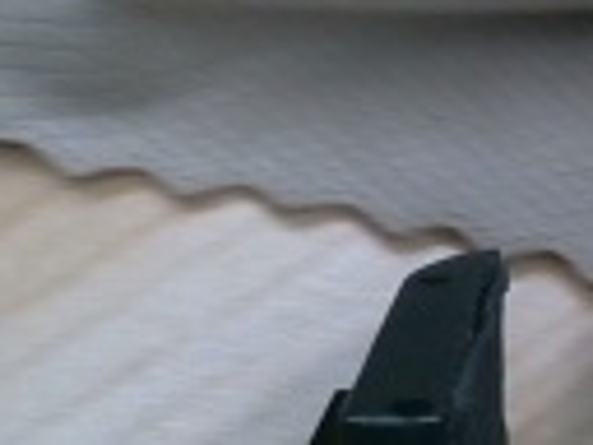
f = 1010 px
Where along the depth axis is point (x=261, y=118), counting from the camera?
It's 14.2 cm away.
How far away from the viewer does point (x=233, y=90) sit?
Depth: 14.4 cm.
Does point (x=465, y=345) appear closer to the camera than point (x=456, y=159) in this picture?
yes
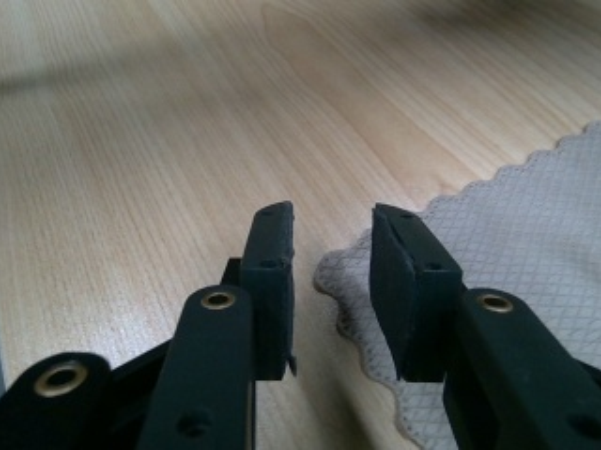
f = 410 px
Where along the depth axis is point (x=350, y=415), counting from the camera?
It's 10.2 cm away.
How far away from the viewer does point (x=308, y=29) sit?
Depth: 18.6 cm.
Does point (x=444, y=419) appear closer to the camera than point (x=139, y=255) in this picture?
yes
